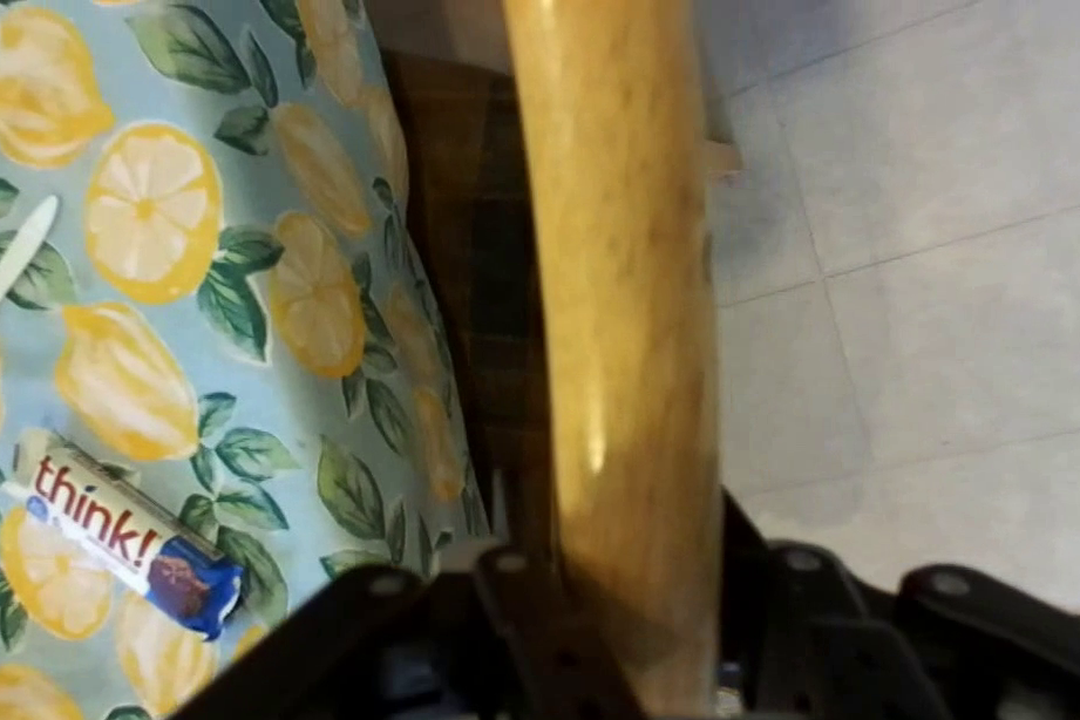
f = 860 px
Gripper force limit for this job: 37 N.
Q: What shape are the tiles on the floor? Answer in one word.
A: Square
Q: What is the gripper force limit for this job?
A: The gripper force limit is 37 N.
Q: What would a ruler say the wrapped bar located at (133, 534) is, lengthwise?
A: 13.0 cm
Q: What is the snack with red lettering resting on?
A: It is resting on a light blue tablecloth printed with lemons and leaves.
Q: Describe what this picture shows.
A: A dark gripper is near a long, shiny yellowish wooden piece, with a think! bar on a lemon-print tablecloth to the left and a pale tiled floor to the right.
